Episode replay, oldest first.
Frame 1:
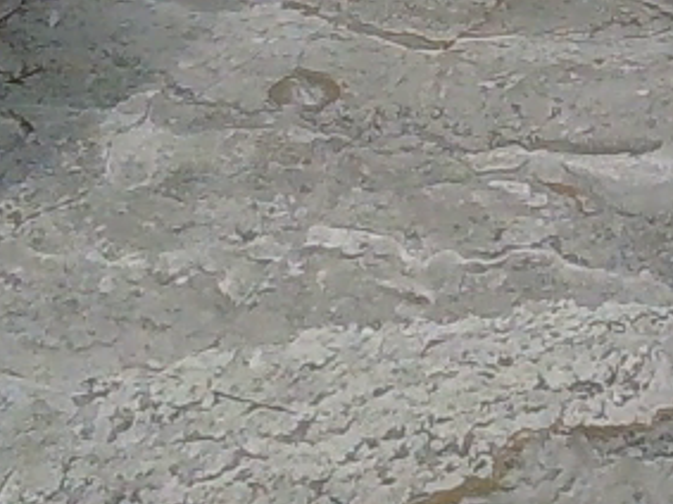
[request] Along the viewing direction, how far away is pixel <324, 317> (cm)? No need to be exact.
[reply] 17 centimeters
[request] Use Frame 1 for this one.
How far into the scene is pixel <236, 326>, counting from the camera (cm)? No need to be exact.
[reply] 17 centimeters
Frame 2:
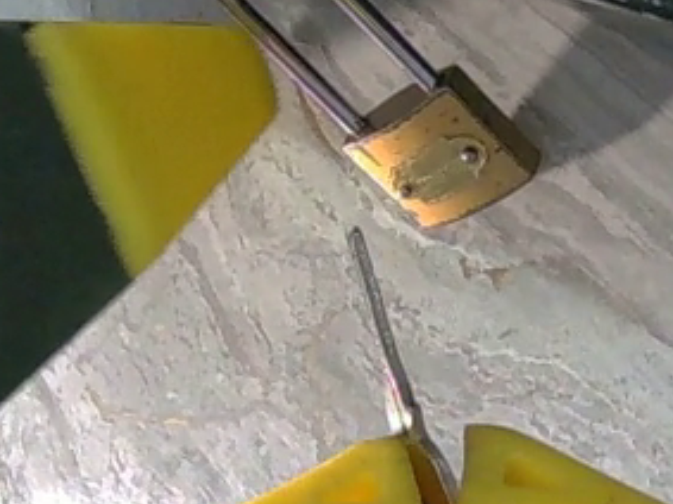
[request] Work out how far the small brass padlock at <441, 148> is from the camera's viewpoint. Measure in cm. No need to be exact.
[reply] 17 centimeters
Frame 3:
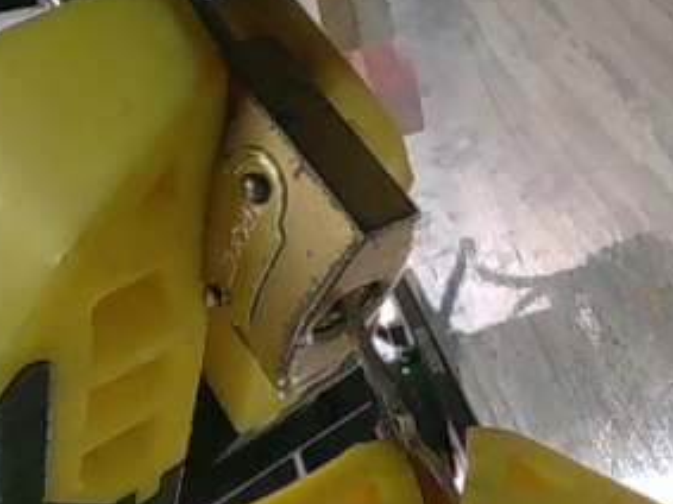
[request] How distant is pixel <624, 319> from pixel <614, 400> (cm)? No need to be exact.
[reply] 3 centimeters
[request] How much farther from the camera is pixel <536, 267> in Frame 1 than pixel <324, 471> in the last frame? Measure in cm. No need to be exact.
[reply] 8 centimeters
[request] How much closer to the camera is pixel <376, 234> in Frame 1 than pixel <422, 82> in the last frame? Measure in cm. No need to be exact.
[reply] 8 centimeters
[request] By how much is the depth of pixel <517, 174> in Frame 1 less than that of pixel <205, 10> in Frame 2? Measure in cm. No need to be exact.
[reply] 7 centimeters
